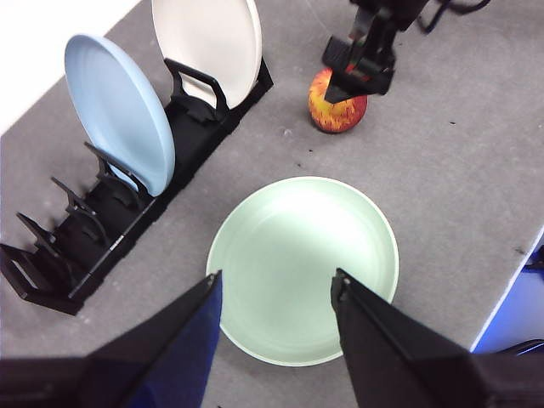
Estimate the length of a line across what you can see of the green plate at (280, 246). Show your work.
Physical span ~ 19.9 cm
Edge pixels: (232, 341), (367, 197)
Apparent span = sqrt((367 - 232)**2 + (341 - 197)**2) = 197 px
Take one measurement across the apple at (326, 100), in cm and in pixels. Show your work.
Physical span ~ 7.0 cm
Edge pixels: (310, 87), (357, 123)
Apparent span = sqrt((357 - 310)**2 + (123 - 87)**2) = 59 px
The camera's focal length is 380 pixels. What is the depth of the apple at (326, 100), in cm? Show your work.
Distance = focal length * physical span / apparent span = 380 * 7.0 / 59 = 45.1 cm
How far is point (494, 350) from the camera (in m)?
1.006
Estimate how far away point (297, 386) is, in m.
0.364
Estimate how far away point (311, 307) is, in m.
0.392
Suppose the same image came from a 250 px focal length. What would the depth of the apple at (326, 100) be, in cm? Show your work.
Distance = focal length * physical span / apparent span = 250 * 7.0 / 59 = 29.7 cm
